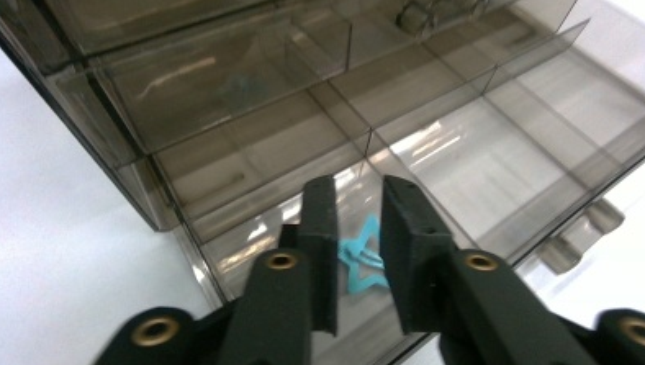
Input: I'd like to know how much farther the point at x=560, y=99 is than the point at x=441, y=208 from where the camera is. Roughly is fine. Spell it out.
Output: four centimetres
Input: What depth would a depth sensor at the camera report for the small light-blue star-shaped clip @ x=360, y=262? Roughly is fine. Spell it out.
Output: thirteen centimetres
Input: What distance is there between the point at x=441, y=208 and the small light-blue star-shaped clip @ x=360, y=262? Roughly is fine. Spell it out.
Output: four centimetres
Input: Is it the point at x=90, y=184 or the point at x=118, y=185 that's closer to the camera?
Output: the point at x=118, y=185
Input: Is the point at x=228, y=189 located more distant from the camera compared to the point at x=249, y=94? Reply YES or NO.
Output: YES
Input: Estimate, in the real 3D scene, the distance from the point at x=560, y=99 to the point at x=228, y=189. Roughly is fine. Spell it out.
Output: seventeen centimetres
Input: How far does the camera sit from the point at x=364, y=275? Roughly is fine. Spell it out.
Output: twelve centimetres
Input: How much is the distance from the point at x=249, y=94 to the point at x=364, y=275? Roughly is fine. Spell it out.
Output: seven centimetres
